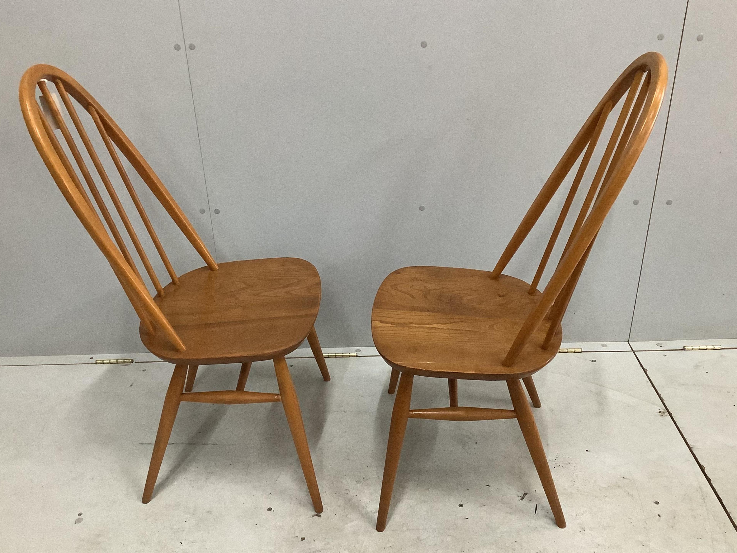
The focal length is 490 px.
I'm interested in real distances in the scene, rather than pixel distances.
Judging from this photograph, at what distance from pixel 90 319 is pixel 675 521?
5.05 ft

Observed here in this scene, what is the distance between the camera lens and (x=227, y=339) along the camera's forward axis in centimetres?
92

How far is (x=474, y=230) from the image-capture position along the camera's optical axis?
1302 mm

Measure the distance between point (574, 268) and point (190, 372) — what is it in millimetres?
949

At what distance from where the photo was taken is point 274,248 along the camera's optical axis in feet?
4.36

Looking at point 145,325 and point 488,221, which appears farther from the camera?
point 488,221

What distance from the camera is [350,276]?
4.47 ft

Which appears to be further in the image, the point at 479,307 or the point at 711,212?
the point at 711,212

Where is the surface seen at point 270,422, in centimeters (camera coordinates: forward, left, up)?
(124, 25, -37)

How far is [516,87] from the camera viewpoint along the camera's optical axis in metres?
1.14

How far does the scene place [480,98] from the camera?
3.78 feet

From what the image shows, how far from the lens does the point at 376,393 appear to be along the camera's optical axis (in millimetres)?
1317

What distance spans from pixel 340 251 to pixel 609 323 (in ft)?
2.65

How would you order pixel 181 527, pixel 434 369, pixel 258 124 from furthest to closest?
1. pixel 258 124
2. pixel 181 527
3. pixel 434 369

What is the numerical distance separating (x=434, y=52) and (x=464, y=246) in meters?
0.49

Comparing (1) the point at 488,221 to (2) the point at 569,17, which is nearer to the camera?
(2) the point at 569,17

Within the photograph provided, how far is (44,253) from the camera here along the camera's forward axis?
53.3 inches

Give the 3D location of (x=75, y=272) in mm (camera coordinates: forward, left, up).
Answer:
(1381, 829, 13)

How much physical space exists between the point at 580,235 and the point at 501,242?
0.59 m

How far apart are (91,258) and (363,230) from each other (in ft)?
2.51

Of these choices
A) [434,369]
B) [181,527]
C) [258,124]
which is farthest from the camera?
[258,124]

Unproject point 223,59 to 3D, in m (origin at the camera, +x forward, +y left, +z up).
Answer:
(1.12, 0.33, 0.50)

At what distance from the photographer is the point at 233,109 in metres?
1.17
